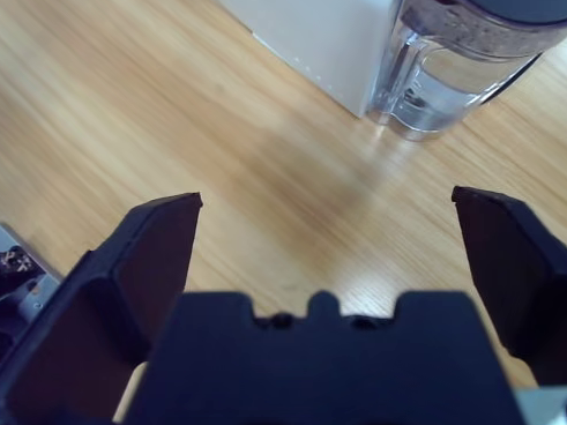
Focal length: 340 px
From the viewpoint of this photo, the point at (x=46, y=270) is 31.7 cm away.
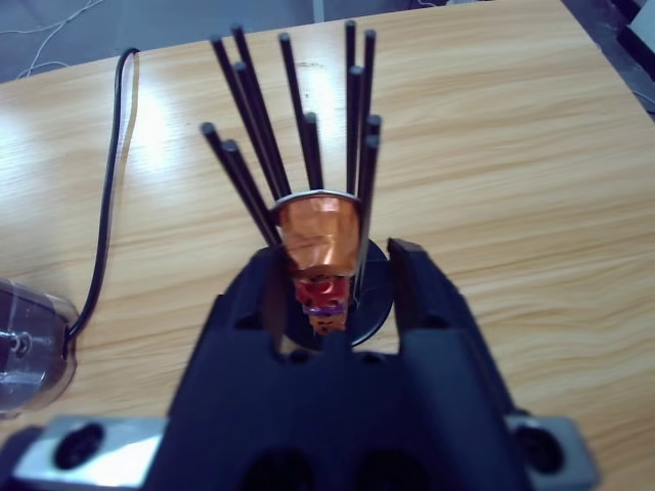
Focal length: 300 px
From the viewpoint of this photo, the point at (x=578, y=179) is 30.3 cm away.
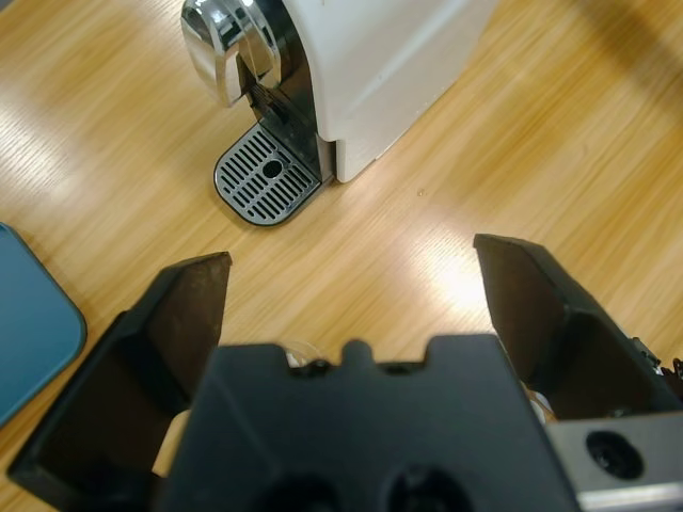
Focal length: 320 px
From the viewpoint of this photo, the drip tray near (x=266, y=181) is 29.3 cm away.
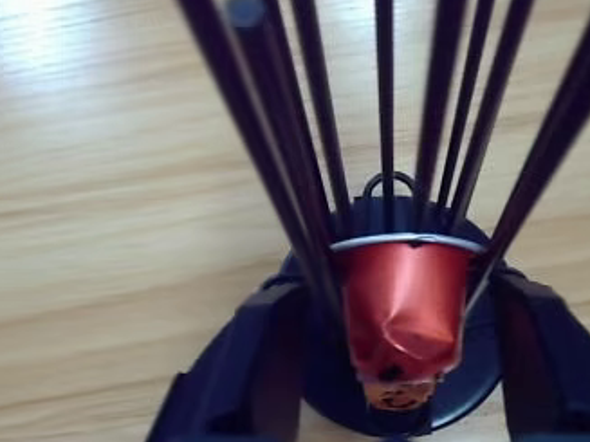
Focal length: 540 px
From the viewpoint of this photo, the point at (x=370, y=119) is 27.9 cm away.
